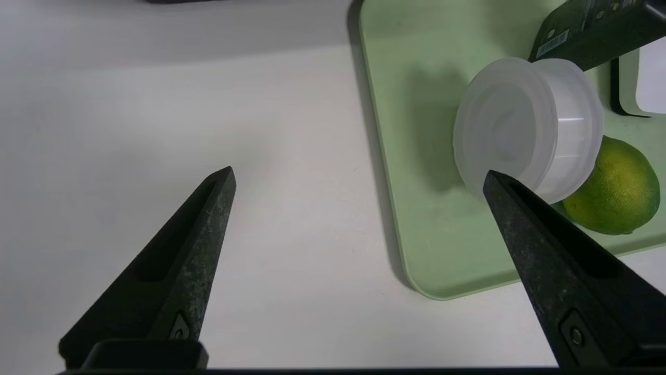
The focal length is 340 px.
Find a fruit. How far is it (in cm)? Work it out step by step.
Position in the image: (611, 204)
Endpoints: (594, 230), (642, 154)
Apparent size = sqrt((642 - 594)^2 + (230 - 154)^2) = 90 px
Real size: about 6.8 cm
Depth = focal length * real size / apparent size = 340 * 6.8 / 90 = 25.7 cm
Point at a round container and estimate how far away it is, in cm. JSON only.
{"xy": [528, 129], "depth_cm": 21.2}
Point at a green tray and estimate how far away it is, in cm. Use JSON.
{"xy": [433, 39], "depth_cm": 29.8}
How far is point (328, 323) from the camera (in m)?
0.264
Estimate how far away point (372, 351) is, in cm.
26.8
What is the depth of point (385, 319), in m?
0.272
